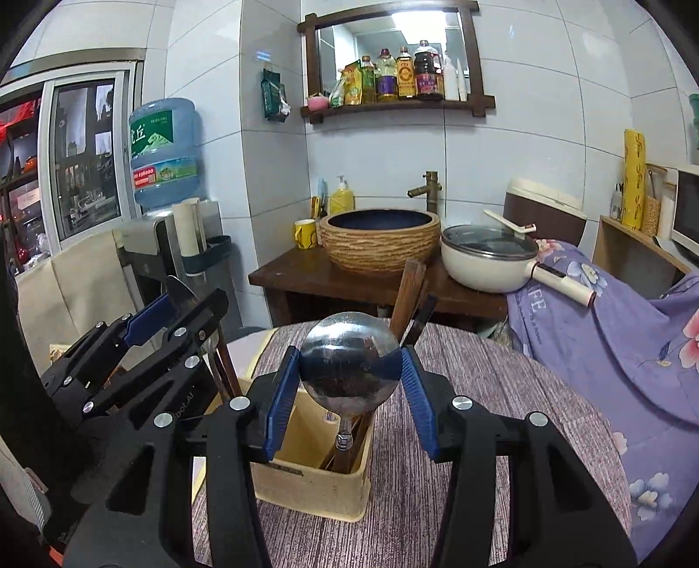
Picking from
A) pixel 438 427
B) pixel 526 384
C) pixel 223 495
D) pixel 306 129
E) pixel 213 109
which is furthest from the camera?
pixel 306 129

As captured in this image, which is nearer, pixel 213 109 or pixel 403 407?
pixel 403 407

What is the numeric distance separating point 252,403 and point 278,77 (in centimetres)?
109.5

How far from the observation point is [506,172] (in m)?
0.824

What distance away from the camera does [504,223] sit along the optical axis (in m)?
0.619

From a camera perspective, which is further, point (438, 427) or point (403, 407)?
point (403, 407)

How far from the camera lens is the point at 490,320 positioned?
624 mm

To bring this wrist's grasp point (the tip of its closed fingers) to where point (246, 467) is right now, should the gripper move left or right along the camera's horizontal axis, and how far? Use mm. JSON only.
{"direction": "left", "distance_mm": 28}

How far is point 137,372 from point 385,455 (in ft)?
0.984

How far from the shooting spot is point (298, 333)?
525mm

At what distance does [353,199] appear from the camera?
3.565ft

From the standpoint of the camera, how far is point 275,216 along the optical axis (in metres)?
0.964

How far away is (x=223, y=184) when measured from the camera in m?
0.833

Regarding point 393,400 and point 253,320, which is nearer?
point 393,400

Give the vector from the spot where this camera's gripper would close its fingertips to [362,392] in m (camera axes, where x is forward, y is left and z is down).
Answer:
(-0.018, -0.005, 0.012)

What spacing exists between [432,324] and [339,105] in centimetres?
85.6

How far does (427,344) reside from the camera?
48.0cm

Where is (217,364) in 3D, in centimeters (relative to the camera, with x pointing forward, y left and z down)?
(16.4, 9.1, 5.7)

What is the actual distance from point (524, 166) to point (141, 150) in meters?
1.352

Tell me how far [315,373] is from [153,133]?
933 millimetres

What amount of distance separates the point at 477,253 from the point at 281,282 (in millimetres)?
571

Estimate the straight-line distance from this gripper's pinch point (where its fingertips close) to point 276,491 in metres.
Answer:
0.188

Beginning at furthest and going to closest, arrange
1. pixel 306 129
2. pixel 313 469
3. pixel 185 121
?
pixel 306 129
pixel 185 121
pixel 313 469

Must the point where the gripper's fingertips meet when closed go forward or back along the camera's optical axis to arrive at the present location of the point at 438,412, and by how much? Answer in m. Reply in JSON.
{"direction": "back", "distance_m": 0.054}

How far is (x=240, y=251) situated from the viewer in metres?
0.925

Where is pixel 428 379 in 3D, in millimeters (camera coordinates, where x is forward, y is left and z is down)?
(93, -30, 37)

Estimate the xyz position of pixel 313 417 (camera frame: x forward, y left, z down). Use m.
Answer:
(0.215, 0.032, 0.120)
